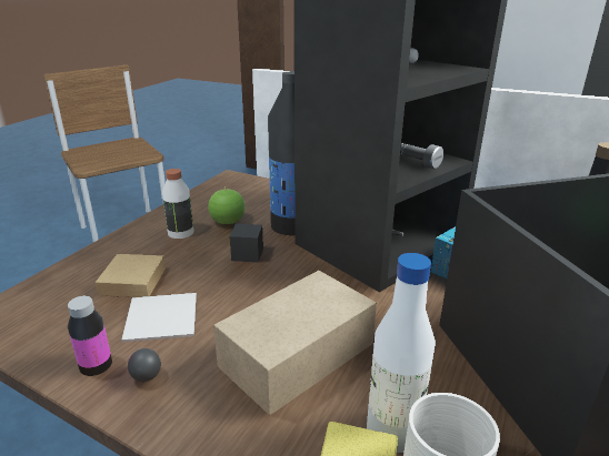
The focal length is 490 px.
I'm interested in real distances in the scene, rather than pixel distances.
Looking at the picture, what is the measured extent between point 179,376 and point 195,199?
579 mm

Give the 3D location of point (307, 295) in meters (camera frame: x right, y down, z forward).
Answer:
(0.003, 0.094, 0.689)

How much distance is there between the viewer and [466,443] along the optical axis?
50.6 centimetres

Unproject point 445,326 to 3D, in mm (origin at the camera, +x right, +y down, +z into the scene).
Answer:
(203, 144, 736)

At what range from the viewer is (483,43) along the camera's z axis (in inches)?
31.40

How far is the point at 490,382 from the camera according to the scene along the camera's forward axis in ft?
2.093

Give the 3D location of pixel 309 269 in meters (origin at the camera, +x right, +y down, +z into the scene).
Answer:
(0.007, 0.073, 0.887)

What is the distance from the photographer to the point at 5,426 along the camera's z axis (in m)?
1.519

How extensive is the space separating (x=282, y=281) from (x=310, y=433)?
1.038ft

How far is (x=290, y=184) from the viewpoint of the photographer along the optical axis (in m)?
0.945

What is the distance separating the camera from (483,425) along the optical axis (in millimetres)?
478

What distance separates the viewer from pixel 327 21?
72.7 centimetres

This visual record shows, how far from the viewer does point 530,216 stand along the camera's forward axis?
2.261ft

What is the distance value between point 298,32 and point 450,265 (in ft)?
1.395

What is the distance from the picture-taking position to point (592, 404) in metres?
0.478
